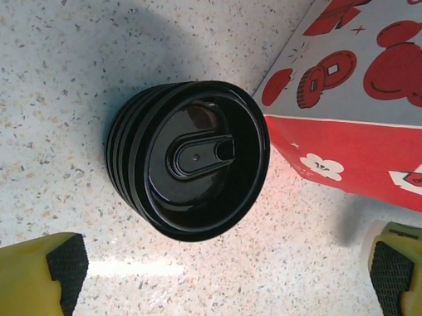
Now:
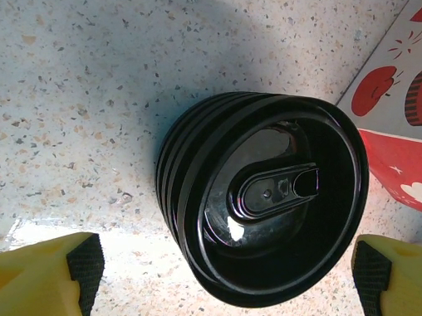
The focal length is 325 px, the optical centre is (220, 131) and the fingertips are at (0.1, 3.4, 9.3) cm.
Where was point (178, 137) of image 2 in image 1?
[122, 120]
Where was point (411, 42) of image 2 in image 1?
[303, 50]
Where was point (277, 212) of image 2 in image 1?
[204, 173]
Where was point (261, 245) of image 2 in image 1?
[194, 201]
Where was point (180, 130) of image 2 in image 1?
[124, 114]
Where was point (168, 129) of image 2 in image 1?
[114, 115]
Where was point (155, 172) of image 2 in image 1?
[105, 150]
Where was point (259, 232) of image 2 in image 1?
[193, 189]
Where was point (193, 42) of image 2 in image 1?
[133, 45]
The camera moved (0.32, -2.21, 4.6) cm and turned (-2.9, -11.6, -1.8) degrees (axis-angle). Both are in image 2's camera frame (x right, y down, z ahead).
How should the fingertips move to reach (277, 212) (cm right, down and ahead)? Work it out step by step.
Match in image 1: (204, 173)
Lens distortion: small
Corrected for the turn = (204, 173) rotated by (2.9, 11.6, 1.8) degrees = (269, 157)
Parallax in y = 157 − 212 = -55 px
Pixels from centre = 157 − 131 = 26 px
Depth = (focal length × move down − pixels from centre × move ahead) / parallax = (325 × (-2.21) − 26 × 4.6) / (-55) = (-718.25 − 119.6) / (-55) = -837.85 / (-55) = 15.2 cm
Right of the camera = (x − centre x) × depth / focal length = (277 − 220) × 15.2 / 325 = 2.7 cm
Down from the camera = (y − centre y) × depth / focal length = (212 − 131) × 15.2 / 325 = 3.8 cm
Offset = (right, down, depth) − fingertips = (2.7, 3.8, 15.2) − (0.1, 3.4, 9.3) = (2.6, 0.4, 5.9) cm
Between the fingers? no
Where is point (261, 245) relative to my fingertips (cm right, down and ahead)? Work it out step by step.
Match in image 1: (194, 201)
Lens distortion: small
Corrected for the turn = (194, 201) rotated by (2.9, 11.6, 1.8) degrees = (258, 184)
Parallax in y = 184 − 245 = -61 px
Pixels from centre = 184 − 131 = 53 px
Depth = (focal length × move down − pixels from centre × move ahead) / parallax = (325 × (-2.21) − 53 × 4.6) / (-61) = (-718.25 − 243.8) / (-61) = -962.05 / (-61) = 15.8 cm
Right of the camera = (x − centre x) × depth / focal length = (261 − 220) × 15.8 / 325 = 2.0 cm
Down from the camera = (y − centre y) × depth / focal length = (245 − 131) × 15.8 / 325 = 5.5 cm
Offset = (right, down, depth) − fingertips = (2.0, 5.5, 15.8) − (0.1, 3.4, 9.3) = (1.9, 2.1, 6.5) cm
Between the fingers? no
